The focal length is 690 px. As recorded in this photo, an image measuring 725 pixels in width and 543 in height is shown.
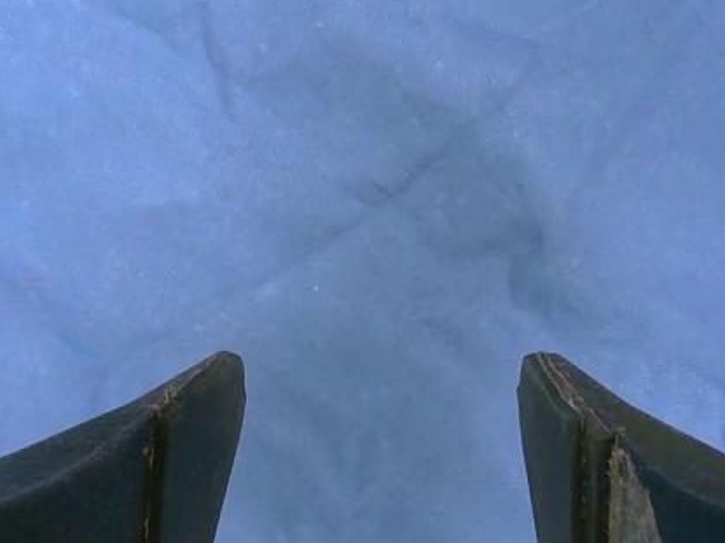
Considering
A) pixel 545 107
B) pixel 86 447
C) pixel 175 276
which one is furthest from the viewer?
pixel 175 276

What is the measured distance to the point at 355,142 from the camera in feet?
0.687

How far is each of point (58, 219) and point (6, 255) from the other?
0.022 metres

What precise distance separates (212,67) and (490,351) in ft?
0.397

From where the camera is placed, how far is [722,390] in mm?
206

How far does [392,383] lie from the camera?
8.60 inches

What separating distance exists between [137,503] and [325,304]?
13.0cm

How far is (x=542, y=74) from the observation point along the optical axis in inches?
7.88

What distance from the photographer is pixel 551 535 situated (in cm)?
11.6

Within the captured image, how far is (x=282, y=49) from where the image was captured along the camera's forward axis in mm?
208

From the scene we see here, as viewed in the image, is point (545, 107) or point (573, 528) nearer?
point (573, 528)

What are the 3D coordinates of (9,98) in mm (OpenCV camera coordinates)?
(-107, -53, 219)

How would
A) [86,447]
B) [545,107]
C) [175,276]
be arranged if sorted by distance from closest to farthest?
1. [86,447]
2. [545,107]
3. [175,276]

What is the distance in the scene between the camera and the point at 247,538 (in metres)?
0.233

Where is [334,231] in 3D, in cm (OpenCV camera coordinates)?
(-0.8, -1.2, 21.4)

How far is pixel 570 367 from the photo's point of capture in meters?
0.129

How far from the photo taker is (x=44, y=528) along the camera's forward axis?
6.8 cm

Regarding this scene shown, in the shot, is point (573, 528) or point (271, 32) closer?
point (573, 528)

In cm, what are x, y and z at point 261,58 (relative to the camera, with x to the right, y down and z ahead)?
(-3.0, -6.3, 20.9)

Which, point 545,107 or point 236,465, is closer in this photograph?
point 545,107

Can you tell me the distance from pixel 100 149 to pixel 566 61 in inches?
5.66

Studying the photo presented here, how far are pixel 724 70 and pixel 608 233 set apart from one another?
2.27 inches
